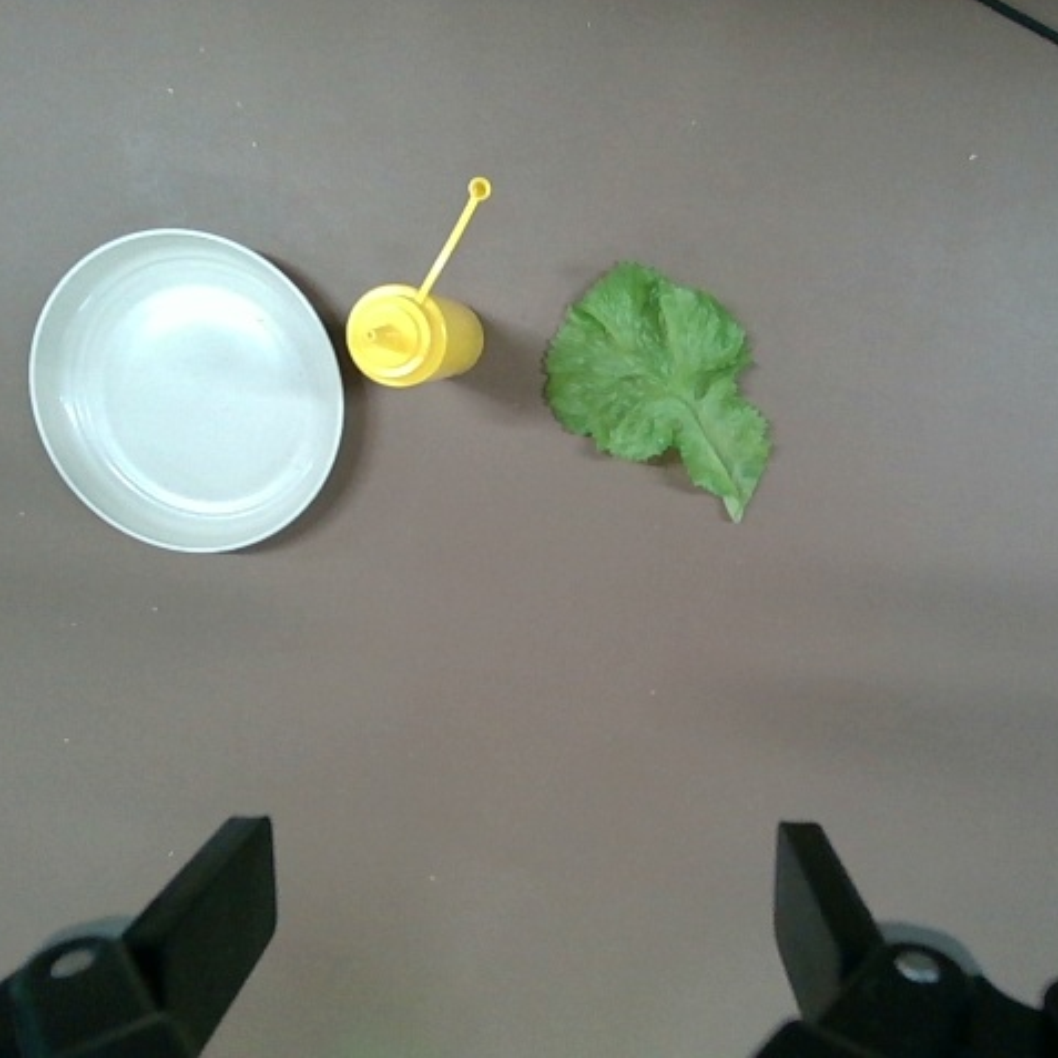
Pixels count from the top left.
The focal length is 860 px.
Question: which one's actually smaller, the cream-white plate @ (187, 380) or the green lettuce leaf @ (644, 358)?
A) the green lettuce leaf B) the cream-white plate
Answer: A

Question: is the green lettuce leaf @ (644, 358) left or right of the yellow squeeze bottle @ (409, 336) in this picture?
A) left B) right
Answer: B

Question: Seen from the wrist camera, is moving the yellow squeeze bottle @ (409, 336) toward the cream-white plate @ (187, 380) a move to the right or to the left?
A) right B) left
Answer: B

